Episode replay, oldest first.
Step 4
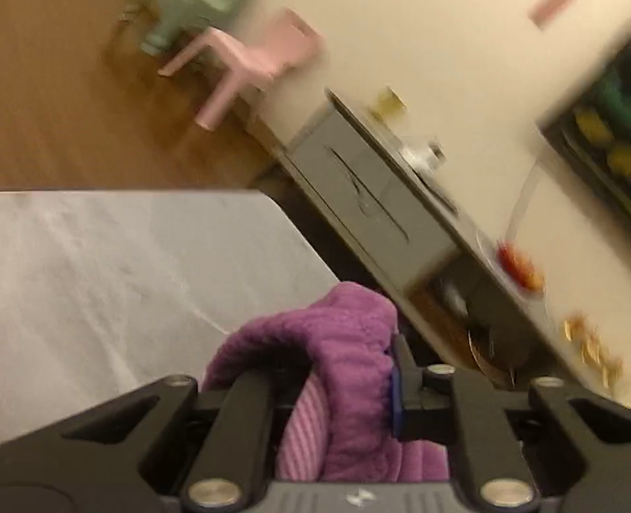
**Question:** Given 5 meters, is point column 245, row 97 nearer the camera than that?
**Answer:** Yes

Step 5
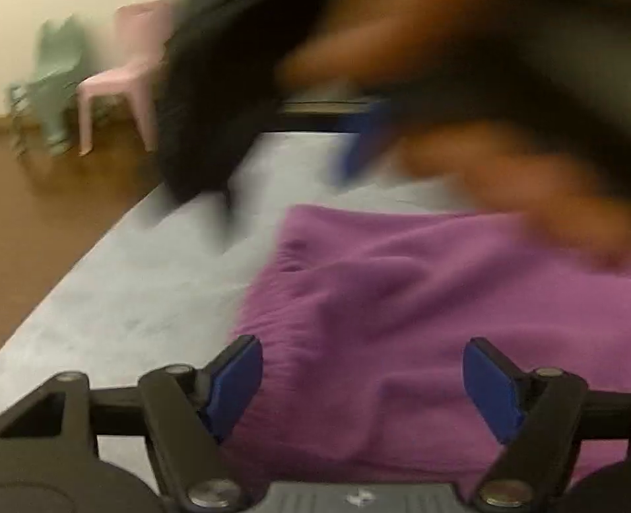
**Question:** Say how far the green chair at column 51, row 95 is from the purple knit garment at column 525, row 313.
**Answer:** Estimated: 2.3 meters.

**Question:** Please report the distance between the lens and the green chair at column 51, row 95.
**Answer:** The camera is 2.0 meters from the green chair at column 51, row 95.

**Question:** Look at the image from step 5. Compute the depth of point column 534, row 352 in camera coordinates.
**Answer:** Around 0.2 meters.

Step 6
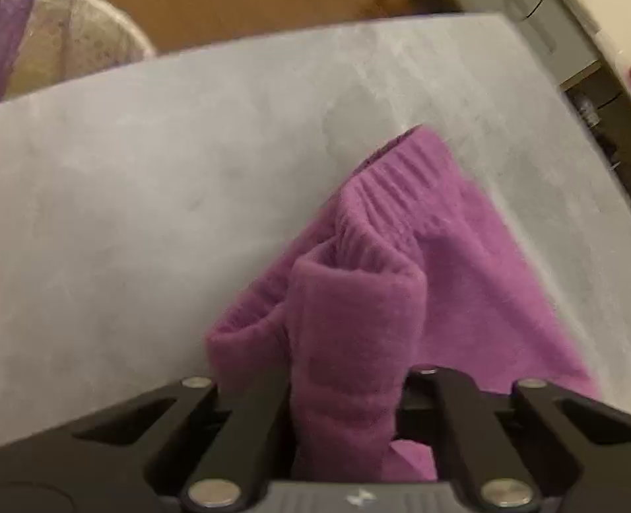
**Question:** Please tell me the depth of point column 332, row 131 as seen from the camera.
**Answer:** Maybe 0.2 meters.

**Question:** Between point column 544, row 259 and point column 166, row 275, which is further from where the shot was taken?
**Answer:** I'd go with point column 544, row 259.

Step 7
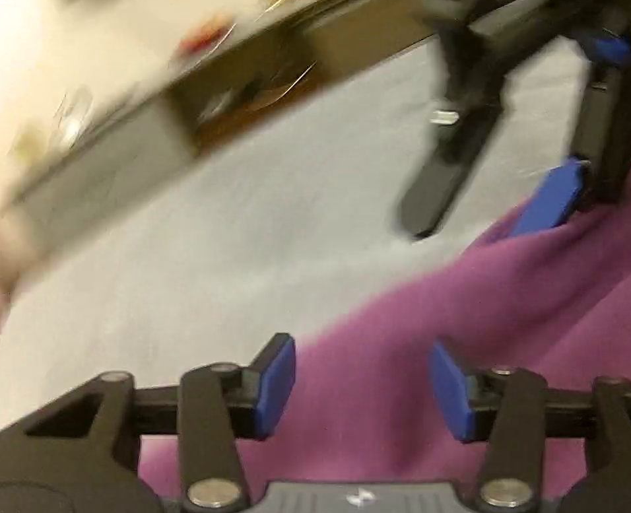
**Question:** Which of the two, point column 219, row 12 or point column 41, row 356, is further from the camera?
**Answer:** Probably point column 219, row 12.

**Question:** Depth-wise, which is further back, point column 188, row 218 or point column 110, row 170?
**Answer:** Farther: point column 110, row 170

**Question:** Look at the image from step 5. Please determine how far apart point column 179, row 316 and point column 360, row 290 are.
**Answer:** My estimate is 0.1 meters.

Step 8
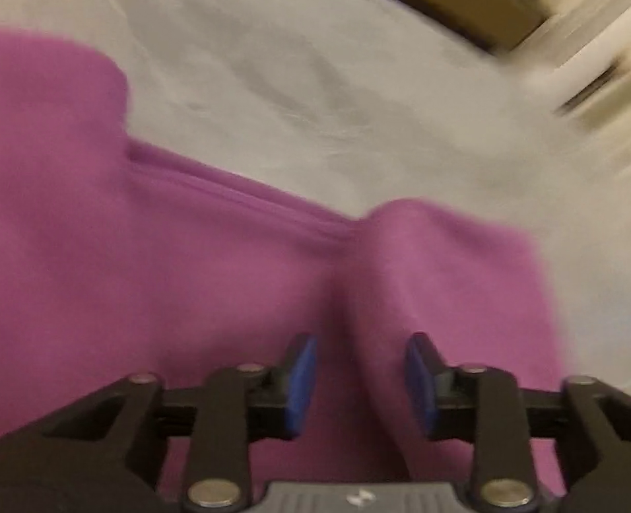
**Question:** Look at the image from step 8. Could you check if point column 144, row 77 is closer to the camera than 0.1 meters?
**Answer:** No

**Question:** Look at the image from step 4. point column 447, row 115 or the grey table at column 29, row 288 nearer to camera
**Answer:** I'd say the grey table at column 29, row 288.

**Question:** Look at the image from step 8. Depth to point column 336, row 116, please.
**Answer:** Its depth is about 0.3 meters.

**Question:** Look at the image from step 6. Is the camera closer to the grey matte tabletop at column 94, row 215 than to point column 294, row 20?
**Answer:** Yes

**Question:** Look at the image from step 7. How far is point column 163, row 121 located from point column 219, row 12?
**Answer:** Roughly 0.5 meters in a straight line.

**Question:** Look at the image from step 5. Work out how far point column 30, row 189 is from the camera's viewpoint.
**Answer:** 1.8 meters.

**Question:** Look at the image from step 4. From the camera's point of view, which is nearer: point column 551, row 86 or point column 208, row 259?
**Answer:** That's point column 208, row 259.

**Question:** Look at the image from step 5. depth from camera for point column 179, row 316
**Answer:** Looks like 0.3 meters.

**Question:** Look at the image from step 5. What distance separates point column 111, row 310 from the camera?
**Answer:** 0.3 meters or so.

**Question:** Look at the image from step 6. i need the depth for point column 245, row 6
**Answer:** Somewhere near 1.1 meters.

